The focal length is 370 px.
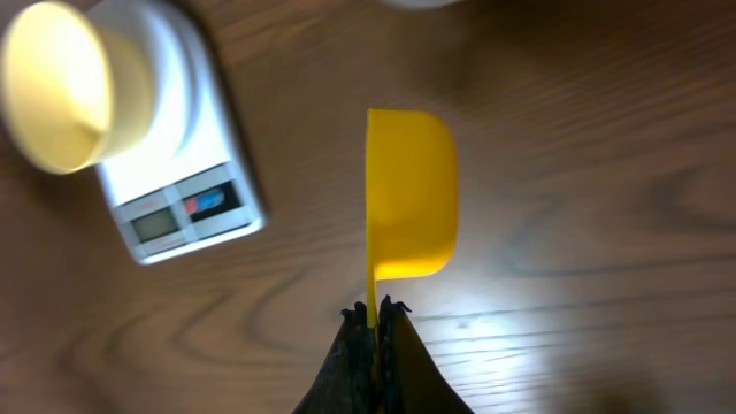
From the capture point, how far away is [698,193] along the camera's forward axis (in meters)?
0.215

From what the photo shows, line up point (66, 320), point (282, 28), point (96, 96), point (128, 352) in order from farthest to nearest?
1. point (66, 320)
2. point (128, 352)
3. point (96, 96)
4. point (282, 28)

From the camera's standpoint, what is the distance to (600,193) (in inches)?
9.13

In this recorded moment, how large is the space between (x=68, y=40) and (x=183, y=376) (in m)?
0.324

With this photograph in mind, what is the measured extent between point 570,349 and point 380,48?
0.247 metres

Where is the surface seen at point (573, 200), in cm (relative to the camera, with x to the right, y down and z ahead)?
(13.4, -0.3, 23.8)

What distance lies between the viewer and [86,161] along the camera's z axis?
11.20 inches

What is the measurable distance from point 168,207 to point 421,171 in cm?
30.0

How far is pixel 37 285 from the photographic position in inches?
17.82

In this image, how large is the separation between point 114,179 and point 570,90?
0.384 meters

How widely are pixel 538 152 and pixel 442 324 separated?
0.141m

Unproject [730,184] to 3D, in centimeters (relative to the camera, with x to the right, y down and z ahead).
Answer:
(20.7, -1.2, 20.9)

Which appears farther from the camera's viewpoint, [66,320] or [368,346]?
[66,320]

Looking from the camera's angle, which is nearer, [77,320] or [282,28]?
[282,28]

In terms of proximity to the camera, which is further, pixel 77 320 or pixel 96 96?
pixel 77 320

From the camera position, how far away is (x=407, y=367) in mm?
64

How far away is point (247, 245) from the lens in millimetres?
333

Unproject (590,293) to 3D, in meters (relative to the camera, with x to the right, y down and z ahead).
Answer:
(0.148, 0.058, 0.242)

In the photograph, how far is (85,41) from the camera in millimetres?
284

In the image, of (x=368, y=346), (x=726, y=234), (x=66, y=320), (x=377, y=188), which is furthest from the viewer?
(x=66, y=320)

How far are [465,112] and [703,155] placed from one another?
137 millimetres

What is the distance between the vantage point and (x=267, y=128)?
1.011 ft

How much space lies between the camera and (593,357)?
0.810 feet
